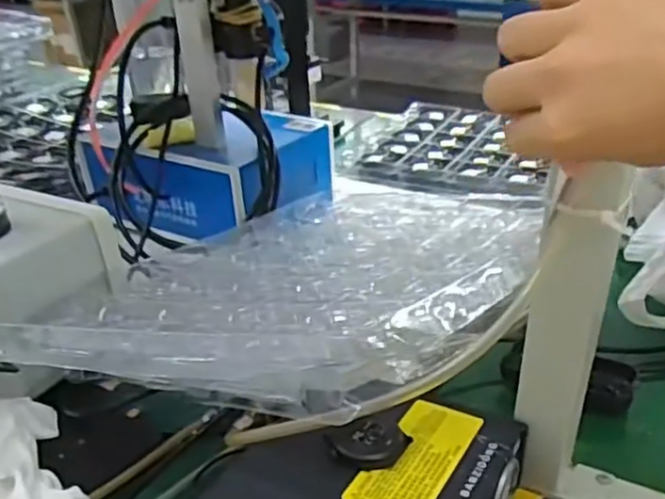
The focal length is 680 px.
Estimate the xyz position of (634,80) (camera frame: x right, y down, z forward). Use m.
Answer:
(0.108, -0.058, 0.251)

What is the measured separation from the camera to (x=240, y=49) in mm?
741

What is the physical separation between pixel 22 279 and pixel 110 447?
0.465 ft

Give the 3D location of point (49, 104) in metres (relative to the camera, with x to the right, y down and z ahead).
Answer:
(-0.415, -0.202, 1.098)

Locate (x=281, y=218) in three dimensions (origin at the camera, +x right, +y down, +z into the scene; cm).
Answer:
(-5.2, -2.6, 73.8)

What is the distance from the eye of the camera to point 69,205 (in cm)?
60.7

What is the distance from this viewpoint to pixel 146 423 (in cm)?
53.2

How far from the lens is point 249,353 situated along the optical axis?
1.254ft

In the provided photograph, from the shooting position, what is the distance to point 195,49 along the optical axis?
2.374ft

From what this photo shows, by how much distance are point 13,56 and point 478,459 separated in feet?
3.47

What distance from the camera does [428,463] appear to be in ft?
1.31

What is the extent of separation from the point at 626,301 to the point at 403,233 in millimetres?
212

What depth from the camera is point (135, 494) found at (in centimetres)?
45.2

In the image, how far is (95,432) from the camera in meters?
0.51

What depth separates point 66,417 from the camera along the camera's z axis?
0.52 metres

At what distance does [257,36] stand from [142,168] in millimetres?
176
